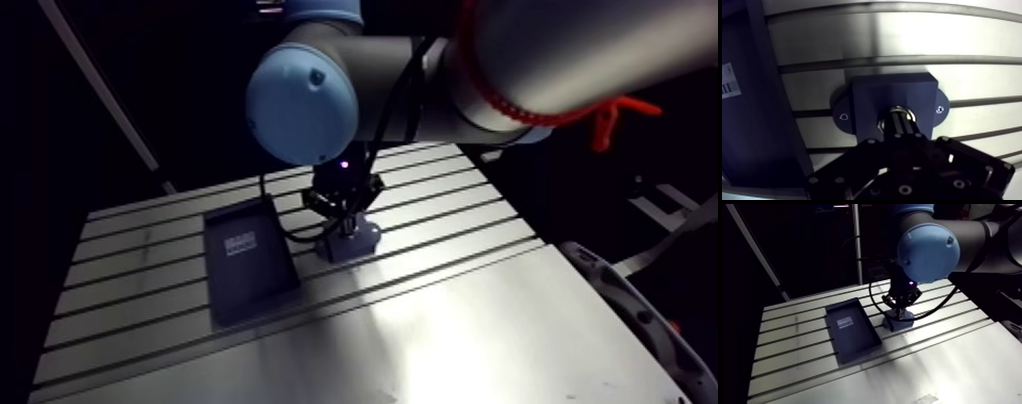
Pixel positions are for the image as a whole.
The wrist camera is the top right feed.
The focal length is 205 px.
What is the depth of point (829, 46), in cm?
17.6
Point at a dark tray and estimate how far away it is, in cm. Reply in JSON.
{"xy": [744, 133], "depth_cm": 20.9}
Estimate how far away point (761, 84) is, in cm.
18.4
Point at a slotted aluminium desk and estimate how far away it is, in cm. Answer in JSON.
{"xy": [904, 42], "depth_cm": 17.6}
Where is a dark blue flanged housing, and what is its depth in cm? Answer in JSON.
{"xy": [869, 98], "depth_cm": 17.5}
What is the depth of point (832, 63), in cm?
18.8
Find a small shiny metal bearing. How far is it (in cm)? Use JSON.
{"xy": [902, 111], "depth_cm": 17.5}
